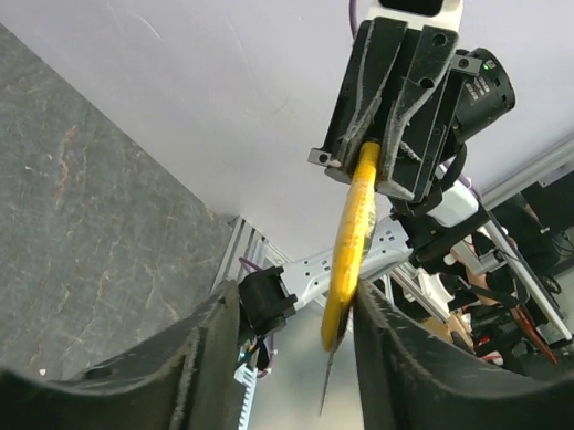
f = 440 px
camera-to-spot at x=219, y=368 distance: 11 cm
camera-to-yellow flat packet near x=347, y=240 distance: 15 cm
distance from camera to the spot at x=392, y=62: 25 cm
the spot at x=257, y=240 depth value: 95 cm
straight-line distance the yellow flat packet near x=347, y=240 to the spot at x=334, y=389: 77 cm
